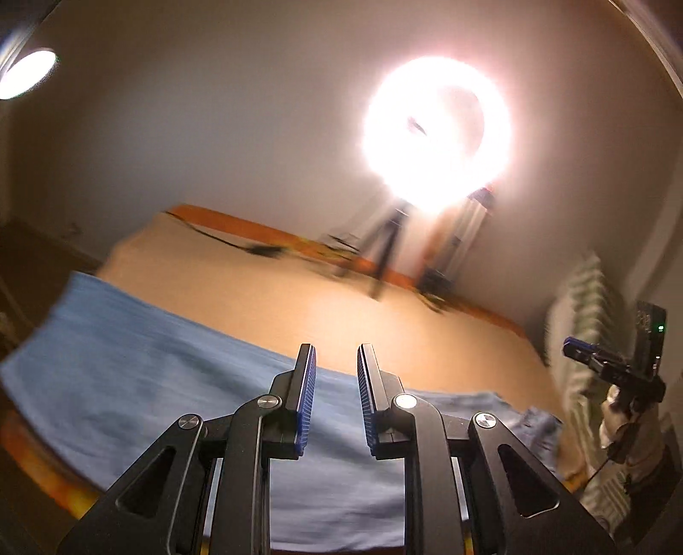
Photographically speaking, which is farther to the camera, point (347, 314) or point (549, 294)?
point (549, 294)

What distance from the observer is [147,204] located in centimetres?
53.1

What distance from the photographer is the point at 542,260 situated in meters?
0.612

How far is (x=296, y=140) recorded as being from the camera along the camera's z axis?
473mm

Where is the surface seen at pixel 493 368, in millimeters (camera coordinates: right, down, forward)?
(350, 192, 489)

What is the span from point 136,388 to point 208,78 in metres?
0.572

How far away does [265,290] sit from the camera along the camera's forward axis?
0.415 m

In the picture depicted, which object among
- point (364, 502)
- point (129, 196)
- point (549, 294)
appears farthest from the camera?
point (549, 294)

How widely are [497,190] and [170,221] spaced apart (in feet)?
2.420

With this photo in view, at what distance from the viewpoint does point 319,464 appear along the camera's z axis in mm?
224

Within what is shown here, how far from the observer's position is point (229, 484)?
45 millimetres

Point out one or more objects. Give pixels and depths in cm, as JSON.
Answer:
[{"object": "flat blue cotton pants", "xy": [141, 363], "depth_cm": 22.2}, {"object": "tan-sheeted bed", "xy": [342, 316], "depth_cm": 43.8}]

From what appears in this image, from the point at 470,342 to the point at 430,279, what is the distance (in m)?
0.174

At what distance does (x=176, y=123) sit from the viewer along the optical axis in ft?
1.396

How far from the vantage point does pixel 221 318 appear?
12.99 inches

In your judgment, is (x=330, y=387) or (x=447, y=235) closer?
(x=330, y=387)

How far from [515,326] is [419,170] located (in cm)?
65.5

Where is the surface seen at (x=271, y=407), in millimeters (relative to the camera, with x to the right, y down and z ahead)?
(-21, 40, 75)
